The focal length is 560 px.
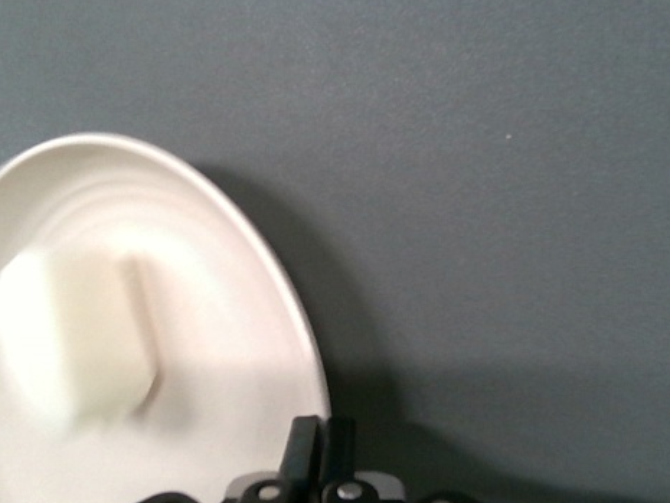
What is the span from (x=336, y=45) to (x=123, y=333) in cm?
12.4

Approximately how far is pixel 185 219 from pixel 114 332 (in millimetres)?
47

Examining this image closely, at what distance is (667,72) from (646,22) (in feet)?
0.044

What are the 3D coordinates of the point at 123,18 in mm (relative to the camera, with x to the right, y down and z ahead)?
(-83, -92, 222)

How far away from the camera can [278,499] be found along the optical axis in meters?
0.115

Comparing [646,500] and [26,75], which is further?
[26,75]

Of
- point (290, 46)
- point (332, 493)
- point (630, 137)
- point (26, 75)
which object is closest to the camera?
point (332, 493)

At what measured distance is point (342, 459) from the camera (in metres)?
0.134

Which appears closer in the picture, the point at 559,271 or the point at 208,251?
the point at 559,271

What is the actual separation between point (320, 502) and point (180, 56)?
0.163 m

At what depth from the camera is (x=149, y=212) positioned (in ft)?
0.673

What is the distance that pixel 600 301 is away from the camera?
0.144 metres

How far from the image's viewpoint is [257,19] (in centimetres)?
19.0

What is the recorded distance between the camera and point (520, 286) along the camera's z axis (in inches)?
6.07

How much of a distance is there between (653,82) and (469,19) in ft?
0.168

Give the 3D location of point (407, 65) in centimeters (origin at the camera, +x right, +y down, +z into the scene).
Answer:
(2.1, -5.5, 16.5)

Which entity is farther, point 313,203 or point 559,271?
point 313,203

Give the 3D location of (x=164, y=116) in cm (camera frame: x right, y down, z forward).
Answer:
(-6.5, -5.2, 21.5)

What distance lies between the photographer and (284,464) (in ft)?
0.436

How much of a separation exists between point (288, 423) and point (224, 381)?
0.096 feet

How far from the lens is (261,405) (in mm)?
194

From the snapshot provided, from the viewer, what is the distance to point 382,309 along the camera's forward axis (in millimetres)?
176

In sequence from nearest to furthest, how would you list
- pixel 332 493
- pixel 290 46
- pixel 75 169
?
1. pixel 332 493
2. pixel 290 46
3. pixel 75 169
